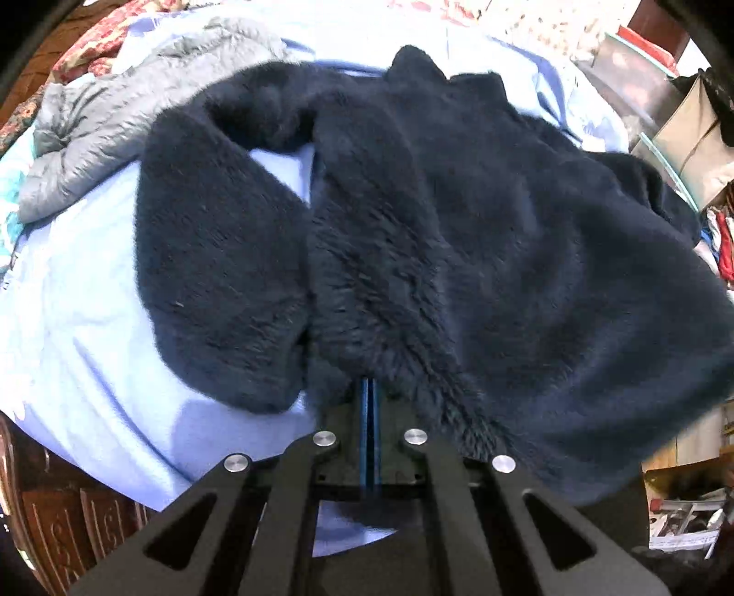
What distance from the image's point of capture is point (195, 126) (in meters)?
0.149

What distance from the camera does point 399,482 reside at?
0.065 metres

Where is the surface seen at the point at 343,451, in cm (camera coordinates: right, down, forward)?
(-0.7, 4.1, 7.7)

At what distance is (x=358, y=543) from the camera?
0.134 m

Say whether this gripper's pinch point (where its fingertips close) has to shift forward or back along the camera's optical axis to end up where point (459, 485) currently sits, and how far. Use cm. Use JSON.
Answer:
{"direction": "back", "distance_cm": 7.3}

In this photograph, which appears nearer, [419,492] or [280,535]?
[280,535]

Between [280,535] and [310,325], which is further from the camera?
[310,325]

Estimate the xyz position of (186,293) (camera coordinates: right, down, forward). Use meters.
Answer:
(-0.102, -0.011, 0.134)

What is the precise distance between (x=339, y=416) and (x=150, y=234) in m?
0.169

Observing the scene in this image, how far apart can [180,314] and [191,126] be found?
0.148 metres

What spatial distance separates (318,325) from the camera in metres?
0.142

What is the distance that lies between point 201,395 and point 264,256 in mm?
95

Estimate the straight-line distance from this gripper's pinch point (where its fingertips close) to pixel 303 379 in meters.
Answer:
0.039

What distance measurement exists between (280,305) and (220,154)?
118 millimetres

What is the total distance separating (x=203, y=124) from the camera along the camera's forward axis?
0.496ft

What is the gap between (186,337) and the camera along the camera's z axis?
0.131 m

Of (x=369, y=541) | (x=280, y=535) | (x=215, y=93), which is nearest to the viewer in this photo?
(x=280, y=535)

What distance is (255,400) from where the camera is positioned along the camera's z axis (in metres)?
0.137

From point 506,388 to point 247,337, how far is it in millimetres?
149

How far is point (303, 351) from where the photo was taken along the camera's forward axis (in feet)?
0.476

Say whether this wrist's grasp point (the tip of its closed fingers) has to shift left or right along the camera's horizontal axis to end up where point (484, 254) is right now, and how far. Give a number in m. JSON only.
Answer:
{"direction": "right", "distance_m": 0.078}

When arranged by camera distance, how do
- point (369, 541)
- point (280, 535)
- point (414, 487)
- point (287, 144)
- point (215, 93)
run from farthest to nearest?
point (287, 144) > point (215, 93) > point (369, 541) > point (414, 487) > point (280, 535)

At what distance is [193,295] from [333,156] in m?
0.125

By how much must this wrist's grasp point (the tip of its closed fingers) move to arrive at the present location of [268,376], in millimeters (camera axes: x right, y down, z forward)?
(-50, -2, 4)

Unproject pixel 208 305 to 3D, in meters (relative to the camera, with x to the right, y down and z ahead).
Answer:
(-0.085, -0.004, 0.135)

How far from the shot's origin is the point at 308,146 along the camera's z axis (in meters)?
0.246
